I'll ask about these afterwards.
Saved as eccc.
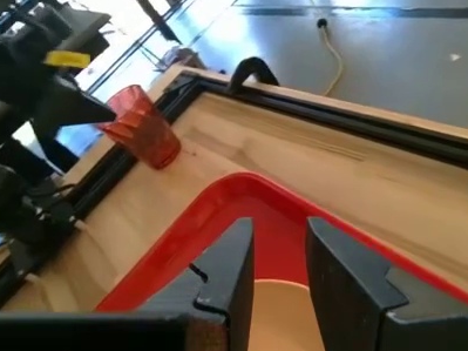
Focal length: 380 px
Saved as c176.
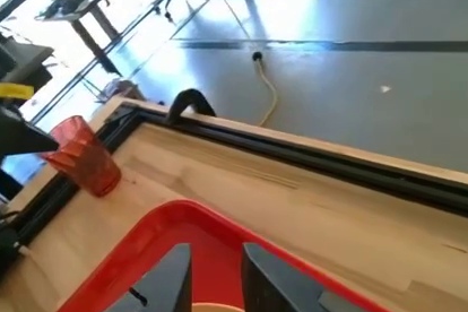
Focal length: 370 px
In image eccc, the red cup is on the left.
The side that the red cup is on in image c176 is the left.
